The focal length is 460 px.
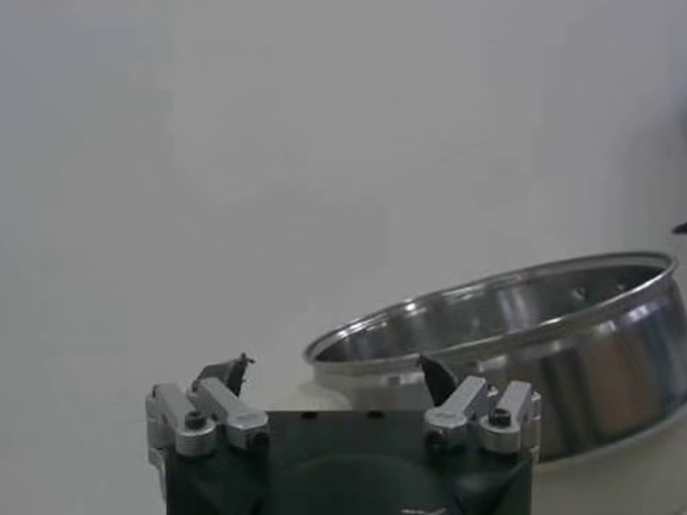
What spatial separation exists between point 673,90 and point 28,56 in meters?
1.104

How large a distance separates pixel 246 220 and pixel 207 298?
117 mm

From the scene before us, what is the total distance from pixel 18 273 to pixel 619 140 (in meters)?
0.990

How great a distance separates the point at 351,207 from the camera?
26.78 inches

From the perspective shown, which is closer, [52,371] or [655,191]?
[52,371]

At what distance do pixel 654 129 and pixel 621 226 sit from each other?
0.689 feet

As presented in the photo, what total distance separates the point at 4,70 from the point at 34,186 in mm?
138

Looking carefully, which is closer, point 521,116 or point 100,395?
point 100,395

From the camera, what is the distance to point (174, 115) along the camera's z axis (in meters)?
0.583

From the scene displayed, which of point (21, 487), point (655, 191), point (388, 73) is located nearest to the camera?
point (21, 487)

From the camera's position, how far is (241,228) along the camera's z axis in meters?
0.615

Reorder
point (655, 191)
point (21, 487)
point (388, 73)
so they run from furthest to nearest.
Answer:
point (655, 191)
point (388, 73)
point (21, 487)

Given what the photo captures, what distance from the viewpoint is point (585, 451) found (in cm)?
25.3

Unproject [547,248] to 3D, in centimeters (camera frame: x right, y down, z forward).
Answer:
(34.5, -1.5, 80.7)

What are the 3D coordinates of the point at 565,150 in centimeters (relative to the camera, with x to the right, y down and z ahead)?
(38.8, -18.8, 83.5)

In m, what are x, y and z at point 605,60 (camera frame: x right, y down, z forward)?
(0.480, -0.362, 0.880)

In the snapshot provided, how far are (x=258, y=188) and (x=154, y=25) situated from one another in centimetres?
24.5

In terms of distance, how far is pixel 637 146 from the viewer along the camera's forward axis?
89.8 cm

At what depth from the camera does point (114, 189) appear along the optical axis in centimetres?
55.2

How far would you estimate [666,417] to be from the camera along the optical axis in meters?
0.260

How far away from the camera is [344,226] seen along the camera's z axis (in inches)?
26.59

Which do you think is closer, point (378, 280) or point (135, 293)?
point (135, 293)

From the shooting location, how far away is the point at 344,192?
0.677 m
